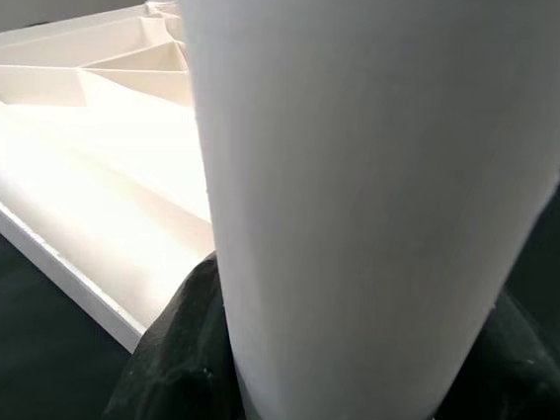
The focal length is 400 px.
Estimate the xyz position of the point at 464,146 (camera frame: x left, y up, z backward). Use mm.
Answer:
(-22, 7, -46)

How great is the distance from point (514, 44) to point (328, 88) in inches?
0.77

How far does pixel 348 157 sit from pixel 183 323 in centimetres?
3.5

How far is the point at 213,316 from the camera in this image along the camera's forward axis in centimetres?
6.2

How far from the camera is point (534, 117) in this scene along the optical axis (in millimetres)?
46

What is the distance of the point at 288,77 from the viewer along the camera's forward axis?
1.80 inches

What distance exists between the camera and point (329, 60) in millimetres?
43

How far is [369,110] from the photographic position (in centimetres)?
4.5

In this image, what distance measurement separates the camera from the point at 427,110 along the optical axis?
0.145 feet

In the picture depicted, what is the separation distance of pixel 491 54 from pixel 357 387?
0.142ft

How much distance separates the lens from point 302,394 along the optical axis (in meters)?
0.056

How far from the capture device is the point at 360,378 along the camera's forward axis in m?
0.053

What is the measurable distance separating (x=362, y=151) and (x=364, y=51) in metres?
0.011

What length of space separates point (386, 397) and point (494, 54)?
0.044m

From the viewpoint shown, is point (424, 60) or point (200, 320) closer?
point (424, 60)

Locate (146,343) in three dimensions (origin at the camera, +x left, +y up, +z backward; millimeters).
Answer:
(20, -21, -62)

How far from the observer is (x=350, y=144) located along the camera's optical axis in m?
0.048

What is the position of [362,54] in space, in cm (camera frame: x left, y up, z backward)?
(-0.9, 1.6, -4.2)
